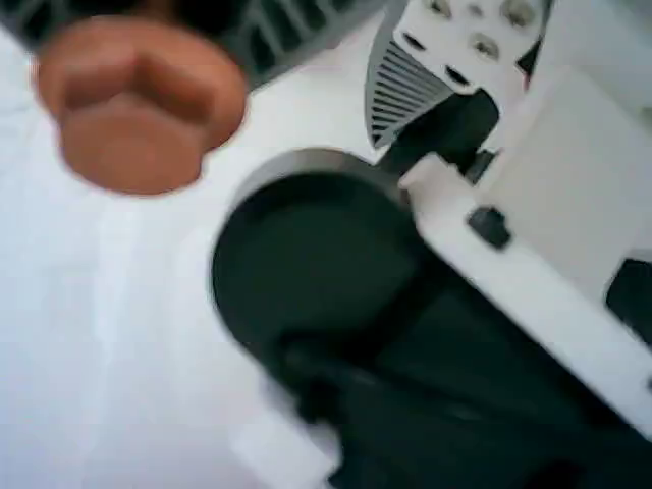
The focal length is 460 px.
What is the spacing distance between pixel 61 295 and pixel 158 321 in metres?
0.060

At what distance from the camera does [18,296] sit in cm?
27.6

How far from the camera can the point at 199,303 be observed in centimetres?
27.3

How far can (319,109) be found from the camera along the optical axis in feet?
0.890

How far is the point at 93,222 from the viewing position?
275 mm

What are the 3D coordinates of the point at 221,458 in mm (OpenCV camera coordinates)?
(-57, 129, 271)

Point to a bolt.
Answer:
[138,113]

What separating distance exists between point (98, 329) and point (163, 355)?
1.64 inches

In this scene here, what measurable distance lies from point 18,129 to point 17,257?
76 mm

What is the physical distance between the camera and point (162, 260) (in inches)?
10.80

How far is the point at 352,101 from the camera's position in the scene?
27.1 cm

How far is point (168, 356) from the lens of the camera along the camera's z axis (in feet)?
0.897

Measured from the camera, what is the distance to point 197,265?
0.273 metres

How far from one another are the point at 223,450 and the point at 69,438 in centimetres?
9.2

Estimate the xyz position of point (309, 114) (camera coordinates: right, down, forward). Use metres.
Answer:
(-0.006, -0.072, 0.271)
